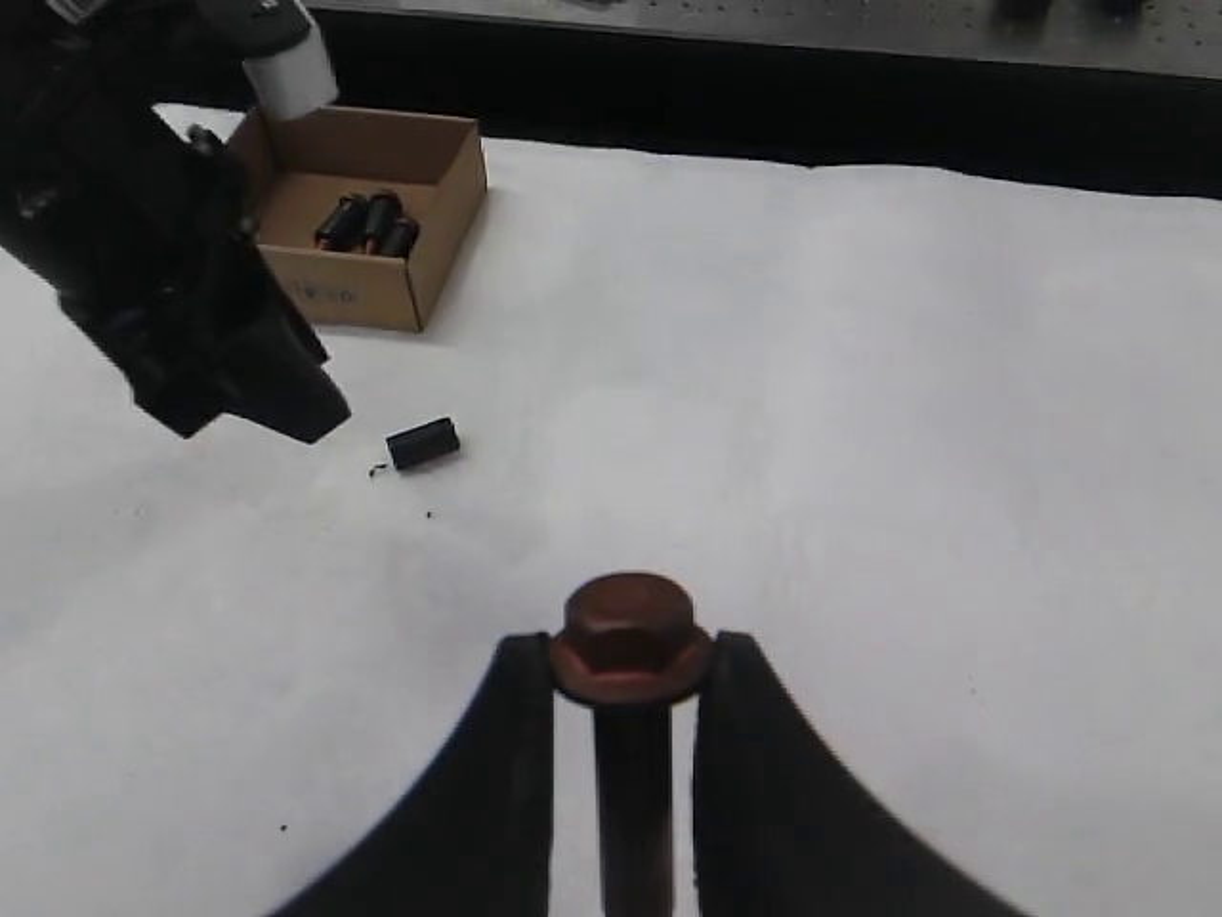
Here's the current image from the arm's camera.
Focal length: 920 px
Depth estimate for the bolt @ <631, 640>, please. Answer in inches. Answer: 4.1 in
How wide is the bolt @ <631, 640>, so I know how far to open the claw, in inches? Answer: 0.7 in
